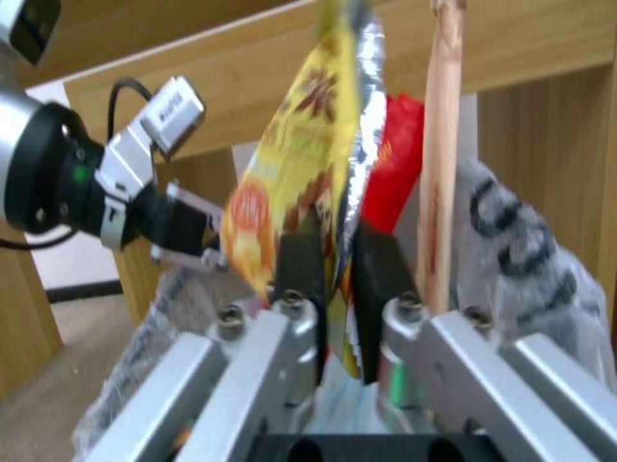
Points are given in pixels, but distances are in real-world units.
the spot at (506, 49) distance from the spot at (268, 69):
22.0 centimetres
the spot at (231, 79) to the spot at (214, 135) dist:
4.8 centimetres
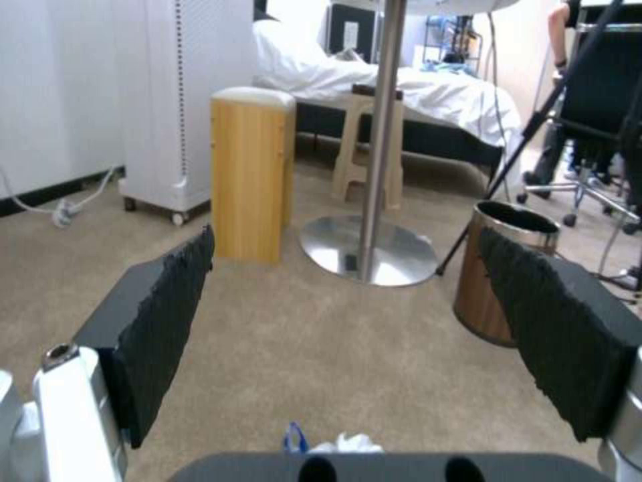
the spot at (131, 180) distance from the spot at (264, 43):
124.8 centimetres
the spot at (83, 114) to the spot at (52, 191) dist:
29.0 centimetres
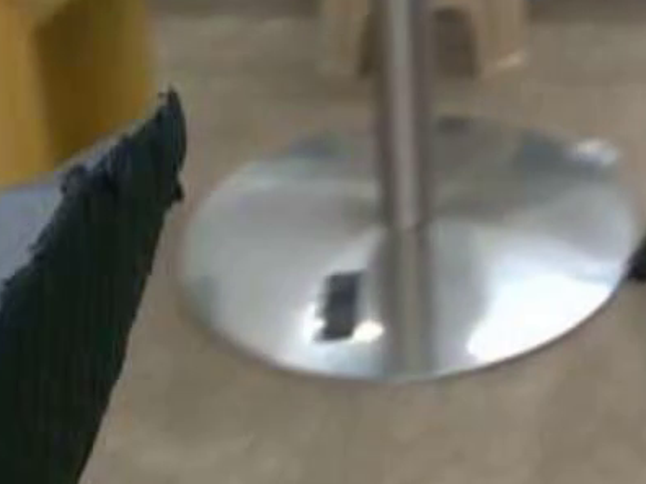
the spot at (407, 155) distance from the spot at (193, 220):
28.6 centimetres
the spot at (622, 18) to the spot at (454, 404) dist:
103.9 centimetres
